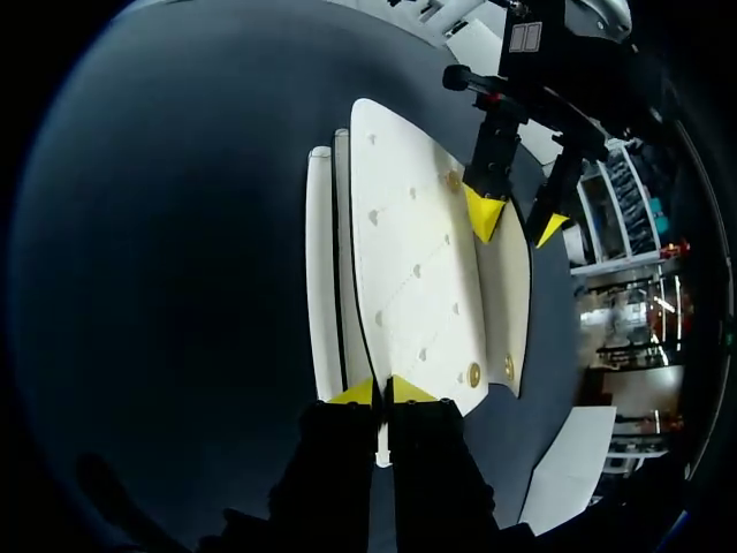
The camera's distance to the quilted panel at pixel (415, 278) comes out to 0.13 m.
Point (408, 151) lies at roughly 0.14 m from the camera.
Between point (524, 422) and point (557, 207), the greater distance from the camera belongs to point (524, 422).
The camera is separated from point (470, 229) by 0.18 m.
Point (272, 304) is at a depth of 0.13 m.
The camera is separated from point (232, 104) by 0.12 m.
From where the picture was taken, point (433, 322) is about 0.14 m away.
